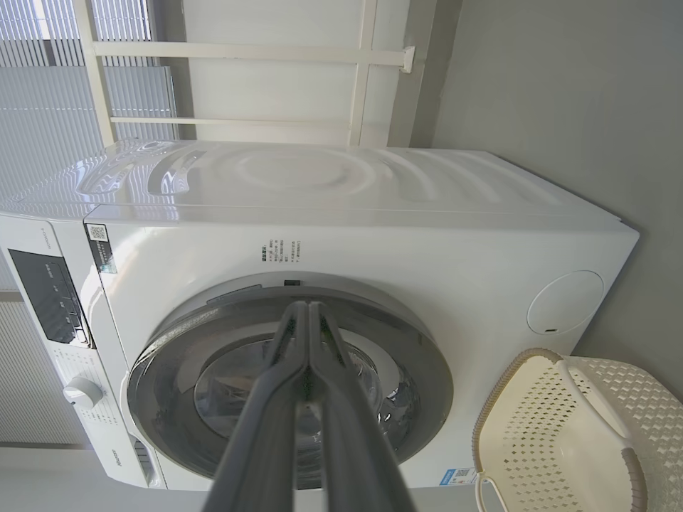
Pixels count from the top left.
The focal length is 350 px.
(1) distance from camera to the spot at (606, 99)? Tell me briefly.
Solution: 21.4 inches.
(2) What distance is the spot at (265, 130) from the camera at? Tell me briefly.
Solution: Somewhere near 44.6 inches.
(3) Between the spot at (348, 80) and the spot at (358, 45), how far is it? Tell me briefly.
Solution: 4.0 inches or so.
